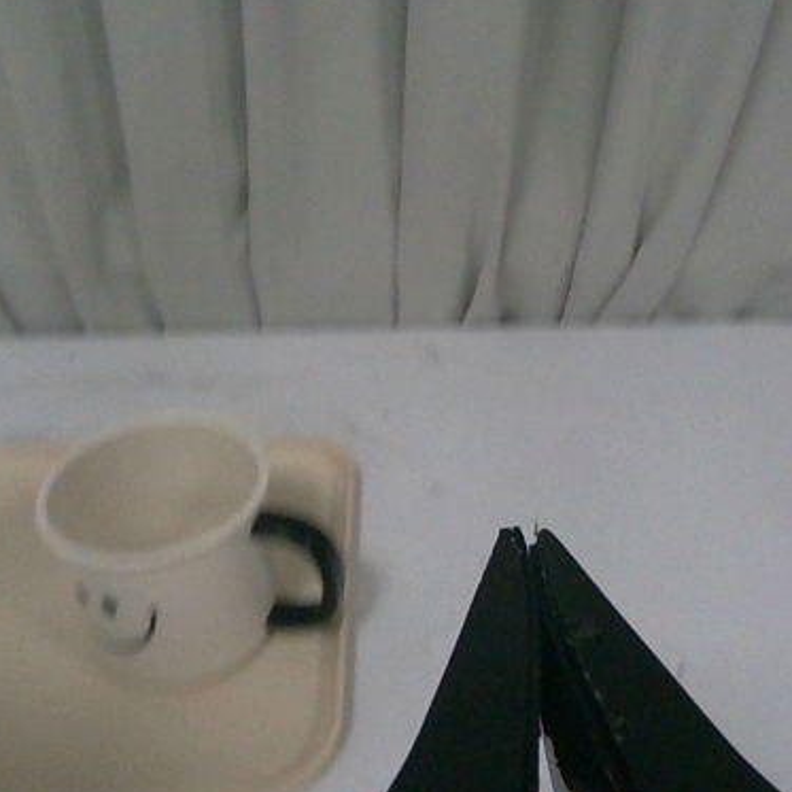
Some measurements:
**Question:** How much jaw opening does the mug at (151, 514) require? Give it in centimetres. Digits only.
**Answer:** 8.5

